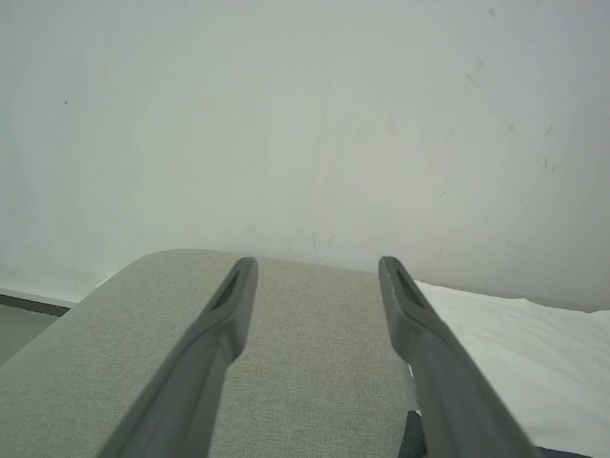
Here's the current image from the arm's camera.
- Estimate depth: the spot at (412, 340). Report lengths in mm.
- Looks like 76 mm.
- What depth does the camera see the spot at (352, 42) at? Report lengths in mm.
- Around 497 mm.
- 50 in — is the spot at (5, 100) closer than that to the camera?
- yes
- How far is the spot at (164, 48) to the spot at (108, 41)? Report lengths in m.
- They're about 0.110 m apart.
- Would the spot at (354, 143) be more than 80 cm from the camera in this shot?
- no
